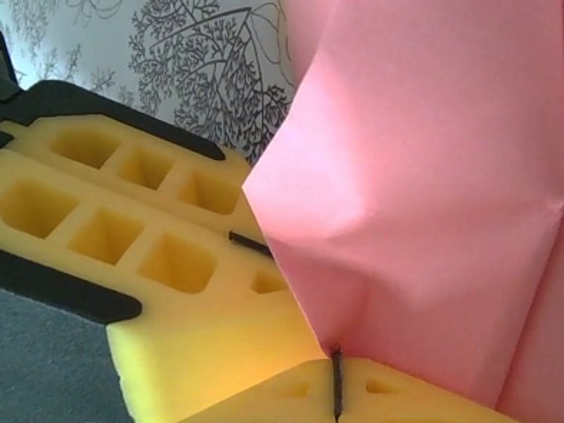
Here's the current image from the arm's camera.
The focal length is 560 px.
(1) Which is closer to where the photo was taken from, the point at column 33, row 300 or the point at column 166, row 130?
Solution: the point at column 33, row 300
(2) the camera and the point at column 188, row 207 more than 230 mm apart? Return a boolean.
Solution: false
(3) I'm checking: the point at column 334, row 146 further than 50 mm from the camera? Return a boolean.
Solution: true
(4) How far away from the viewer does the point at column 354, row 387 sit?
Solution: 80 mm
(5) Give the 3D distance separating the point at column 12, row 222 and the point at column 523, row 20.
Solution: 80 mm
